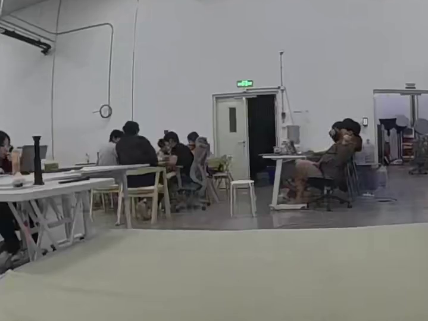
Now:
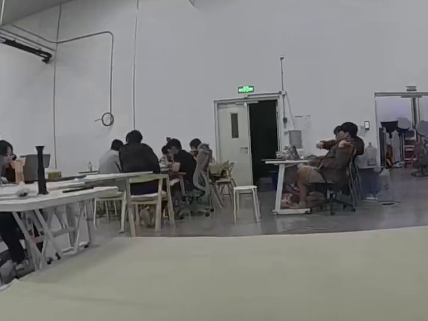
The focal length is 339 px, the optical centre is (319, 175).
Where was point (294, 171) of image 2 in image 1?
[292, 166]
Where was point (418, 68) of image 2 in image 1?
[417, 66]
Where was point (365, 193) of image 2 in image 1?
[362, 190]
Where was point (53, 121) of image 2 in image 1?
[51, 113]
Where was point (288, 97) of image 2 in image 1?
[287, 93]
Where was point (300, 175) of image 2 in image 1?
[297, 171]
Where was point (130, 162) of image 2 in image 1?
[127, 155]
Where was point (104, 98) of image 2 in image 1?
[102, 90]
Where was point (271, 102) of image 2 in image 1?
[270, 96]
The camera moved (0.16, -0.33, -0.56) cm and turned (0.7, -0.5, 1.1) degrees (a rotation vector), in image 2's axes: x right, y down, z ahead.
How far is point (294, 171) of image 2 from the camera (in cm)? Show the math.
Same point in image 1: (292, 166)
Lens distortion: small
Corrected for the turn = (292, 166) rotated by (-0.7, 0.5, -1.1) degrees = (295, 171)
Parallax in x = 295 - 294 = 1 px, too small to triangulate
Depth ~ 464.5 cm
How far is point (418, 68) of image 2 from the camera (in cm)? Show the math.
Same point in image 1: (417, 66)
Lens distortion: too large to triangulate
Depth ~ 727.3 cm
